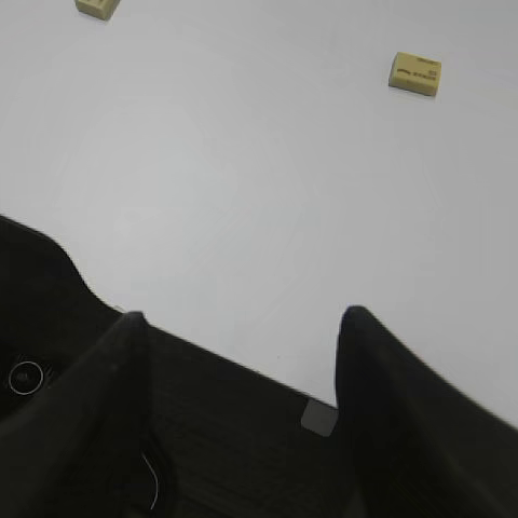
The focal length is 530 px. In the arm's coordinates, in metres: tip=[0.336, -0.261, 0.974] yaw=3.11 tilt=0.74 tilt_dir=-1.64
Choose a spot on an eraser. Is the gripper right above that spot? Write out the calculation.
Eraser: at (413, 72)
Spot straight below the gripper: (226, 402)
Offset right in the image ≈ 0.123 m
Offset up in the image ≈ 0.203 m
Image right, in the arm's axes = (cos(yaw), sin(yaw)) = (cos(3.11), sin(3.11)) = (-1.000, 0.032)
Image up, in the arm's axes = (-sin(yaw), cos(yaw)) = (-0.032, -1.000)
Move = offset right · image right + offset up · image up = 0.123 · (-1.000, 0.032) + 0.203 · (-0.032, -1.000) = (-0.129, -0.199) m
New position = tip + move = (0.336, -0.261) + (-0.129, -0.199) = (0.207, -0.460) m
Distance to move = √((-0.129)² + (-0.199)²) = 0.237 m
Lined up (within 0.02 m)? 0.237 ≥ 0.02, so no
